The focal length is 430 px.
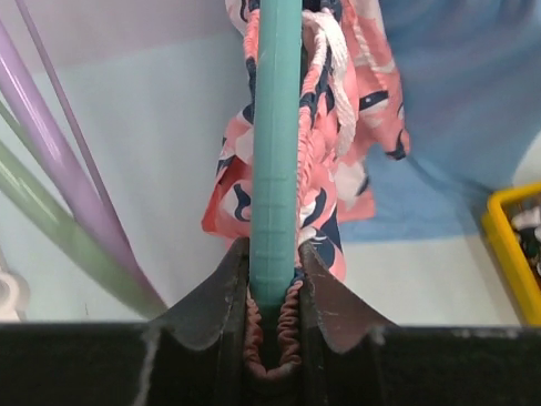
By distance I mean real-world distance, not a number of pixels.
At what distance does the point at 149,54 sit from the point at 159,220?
0.285 metres

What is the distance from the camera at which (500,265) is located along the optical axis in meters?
0.586

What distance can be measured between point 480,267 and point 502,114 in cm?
24.9

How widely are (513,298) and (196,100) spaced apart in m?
0.533

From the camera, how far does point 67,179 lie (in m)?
0.167

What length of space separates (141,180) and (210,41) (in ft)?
0.873

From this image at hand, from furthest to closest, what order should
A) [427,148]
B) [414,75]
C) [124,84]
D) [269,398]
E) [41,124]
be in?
[124,84] > [427,148] > [414,75] > [41,124] > [269,398]

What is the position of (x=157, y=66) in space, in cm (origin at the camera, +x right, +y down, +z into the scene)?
(-17.9, -21.9, 68.9)

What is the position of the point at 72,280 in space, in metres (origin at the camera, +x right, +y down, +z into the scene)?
(-0.254, 0.099, 0.561)

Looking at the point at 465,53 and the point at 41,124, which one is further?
the point at 465,53

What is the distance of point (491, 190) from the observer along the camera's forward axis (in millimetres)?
550

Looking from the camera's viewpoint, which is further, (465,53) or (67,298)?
(67,298)

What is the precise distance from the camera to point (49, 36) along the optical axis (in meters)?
0.618

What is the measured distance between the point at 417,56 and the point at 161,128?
37.8cm

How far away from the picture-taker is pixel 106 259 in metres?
0.176

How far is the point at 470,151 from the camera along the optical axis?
1.582 ft

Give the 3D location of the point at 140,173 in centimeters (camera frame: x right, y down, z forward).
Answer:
(-18.5, -4.2, 61.9)

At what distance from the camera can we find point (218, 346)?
0.205 ft

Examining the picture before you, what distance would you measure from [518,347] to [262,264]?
77 millimetres

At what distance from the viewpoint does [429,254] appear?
0.590m

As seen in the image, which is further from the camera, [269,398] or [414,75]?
[414,75]

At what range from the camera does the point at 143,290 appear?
19.2 centimetres

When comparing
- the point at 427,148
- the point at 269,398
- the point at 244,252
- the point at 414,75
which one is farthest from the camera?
the point at 427,148
